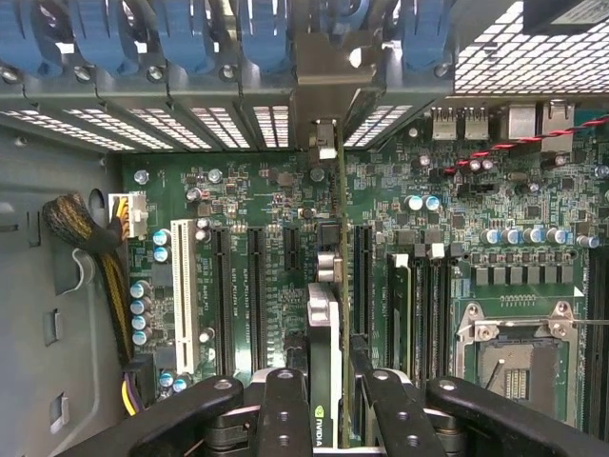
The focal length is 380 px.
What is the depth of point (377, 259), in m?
0.220
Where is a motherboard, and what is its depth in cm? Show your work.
Pixel: (468, 257)
Edges: (128, 251), (587, 278)
Span in pixels = √((587 − 128)² + (278 − 251)²) = 460 px
Physical span ≈ 27.5 cm
Distance = focal length × physical span ÷ span in pixels = 380 × 27.5 ÷ 460 = 22.7 cm
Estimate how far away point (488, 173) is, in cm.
21.8
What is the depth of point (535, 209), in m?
0.221
